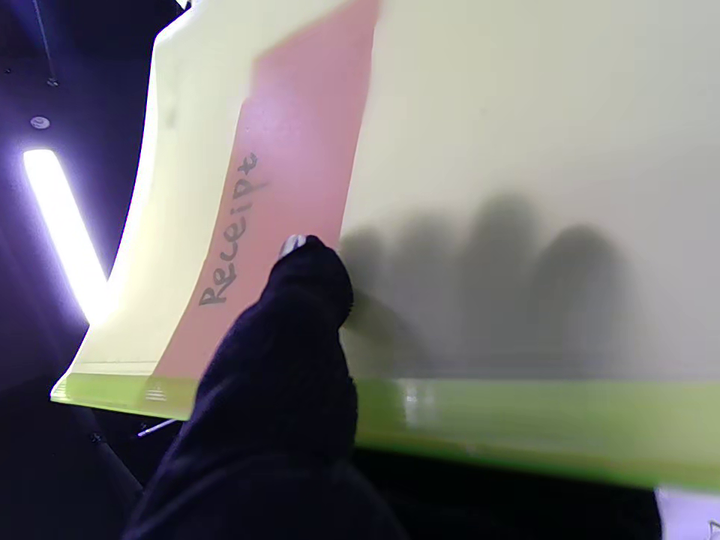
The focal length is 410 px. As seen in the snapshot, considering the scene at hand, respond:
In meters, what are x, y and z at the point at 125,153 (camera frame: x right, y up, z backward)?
(-1.568, 0.780, -2.883)

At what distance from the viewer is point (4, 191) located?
2248 mm

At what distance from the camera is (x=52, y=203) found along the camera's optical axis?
194.5 centimetres

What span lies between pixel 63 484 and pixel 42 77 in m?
2.633

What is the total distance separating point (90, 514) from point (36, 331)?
0.832m

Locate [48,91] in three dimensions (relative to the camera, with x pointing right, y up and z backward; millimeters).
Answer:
(-2052, 1174, -2865)

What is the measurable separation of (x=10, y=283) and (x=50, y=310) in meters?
0.203

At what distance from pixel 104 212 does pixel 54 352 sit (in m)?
1.046

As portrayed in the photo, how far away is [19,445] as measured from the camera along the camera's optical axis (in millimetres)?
1698

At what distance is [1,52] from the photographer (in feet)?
9.132

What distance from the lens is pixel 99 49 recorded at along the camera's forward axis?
3.114 meters

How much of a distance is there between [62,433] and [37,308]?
0.579m

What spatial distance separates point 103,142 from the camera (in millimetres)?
2865

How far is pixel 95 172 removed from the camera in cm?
273.0

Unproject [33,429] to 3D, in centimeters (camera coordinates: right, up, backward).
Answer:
(-135.5, -66.3, -174.8)

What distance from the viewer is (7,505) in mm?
1586

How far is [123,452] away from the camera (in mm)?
1890
